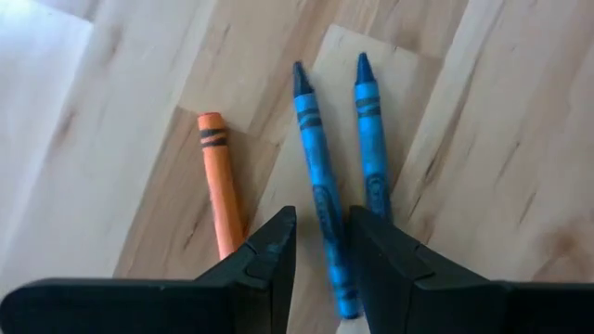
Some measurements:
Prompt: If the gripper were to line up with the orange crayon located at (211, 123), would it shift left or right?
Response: Left

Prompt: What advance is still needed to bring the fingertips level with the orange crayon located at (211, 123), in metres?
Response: 0.011 m

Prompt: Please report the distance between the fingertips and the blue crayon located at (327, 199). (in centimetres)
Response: 0.9 cm

